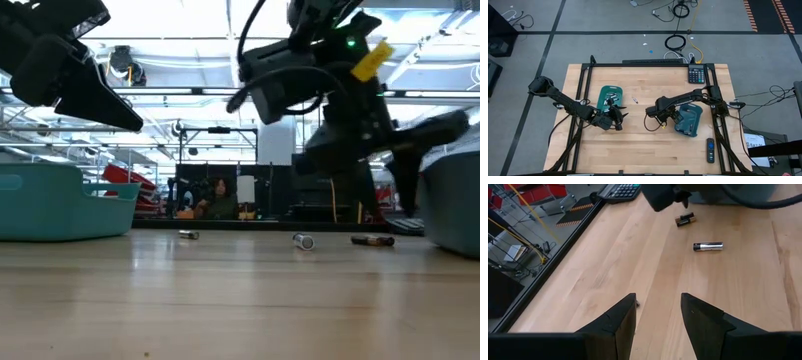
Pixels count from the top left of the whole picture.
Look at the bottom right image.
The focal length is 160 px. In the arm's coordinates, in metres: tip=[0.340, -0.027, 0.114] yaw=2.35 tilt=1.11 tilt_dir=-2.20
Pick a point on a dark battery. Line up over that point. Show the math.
Dark battery: pixel (686, 221)
Spot straight below the gripper: (686, 352)
Gap right in the picture ≈ 0.046 m
Gap up in the picture ≈ 0.260 m
Picture right, in the arm's axes = (cos(yaw), sin(yaw)) = (cos(2.35), sin(2.35)) = (-0.703, 0.711)
Picture up, in the arm's axes = (-sin(yaw), cos(yaw)) = (-0.711, -0.703)
Move = gap right × picture right + gap up × picture up = 0.046 × (-0.703, 0.711) + 0.260 × (-0.711, -0.703) = (-0.217, -0.150) m
Target = tip + move = (0.340, -0.027) + (-0.217, -0.150) = (0.123, -0.177) m
Length of the move = √((-0.217)² + (-0.150)²) = 0.264 m
Lined up already (within 0.02 m)? 0.264 ≥ 0.02, so no
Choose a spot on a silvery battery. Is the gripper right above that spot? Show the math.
Silvery battery: pixel (707, 246)
Spot straight below the gripper: (686, 352)
Gap right in the picture ≈ 0.065 m
Gap up in the picture ≈ 0.162 m
Picture right, in the arm's axes = (cos(yaw), sin(yaw)) = (cos(2.35), sin(2.35)) = (-0.703, 0.711)
Picture up, in the arm's axes = (-sin(yaw), cos(yaw)) = (-0.711, -0.703)
Move = gap right × picture right + gap up × picture up = 0.065 × (-0.703, 0.711) + 0.162 × (-0.711, -0.703) = (-0.161, -0.068) m
Target = tip + move = (0.340, -0.027) + (-0.161, -0.068) = (0.179, -0.095) m
Length of the move = √((-0.161)² + (-0.068)²) = 0.175 m
Lined up (within 0.02 m)? 0.175 ≥ 0.02, so no
